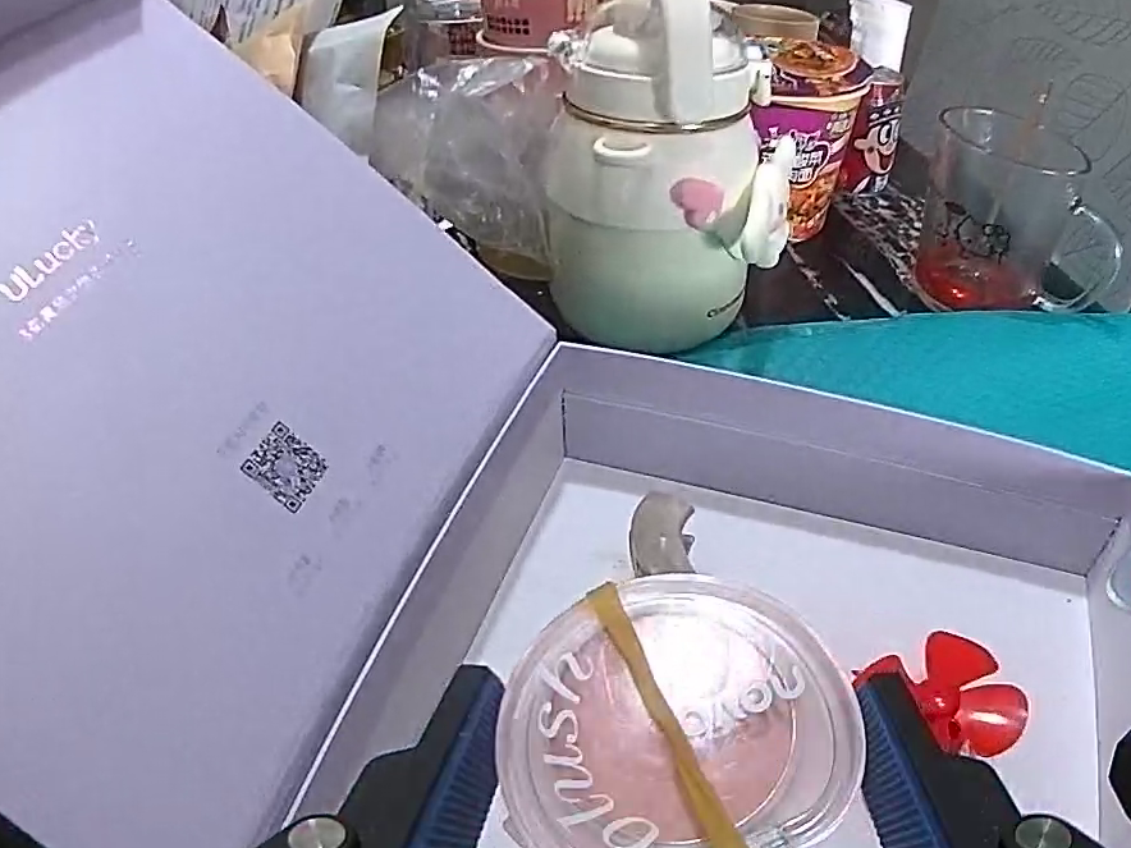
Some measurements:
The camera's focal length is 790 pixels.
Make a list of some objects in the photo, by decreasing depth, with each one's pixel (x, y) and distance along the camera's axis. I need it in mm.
- glass mug: [1003, 204]; 355 mm
- red plastic propeller: [964, 710]; 208 mm

